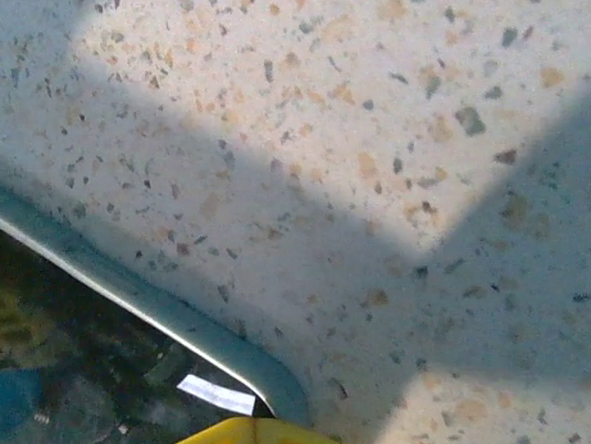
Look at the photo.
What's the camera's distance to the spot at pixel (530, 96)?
Approximately 3.1 in.
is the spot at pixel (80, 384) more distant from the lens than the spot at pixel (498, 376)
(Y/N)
Y.
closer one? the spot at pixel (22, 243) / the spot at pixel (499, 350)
The spot at pixel (499, 350).
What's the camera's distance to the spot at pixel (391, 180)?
Approximately 3.4 in.
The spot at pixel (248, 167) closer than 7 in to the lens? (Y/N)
Y.
